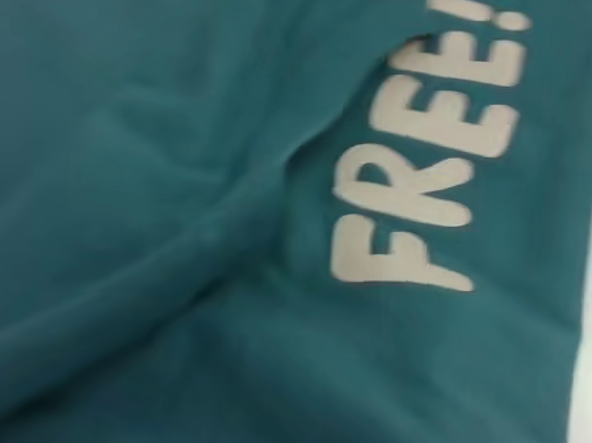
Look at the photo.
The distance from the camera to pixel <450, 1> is 36 centimetres.
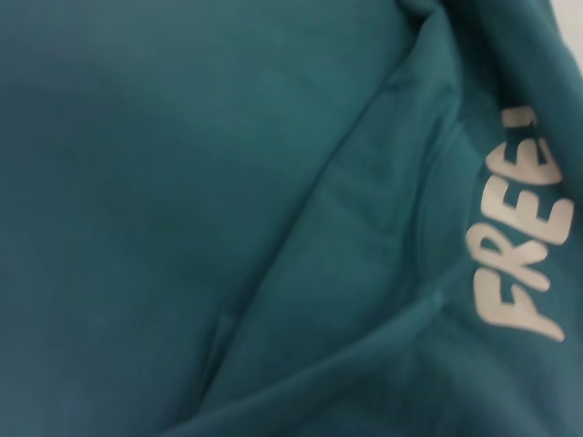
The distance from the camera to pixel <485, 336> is 26 centimetres.
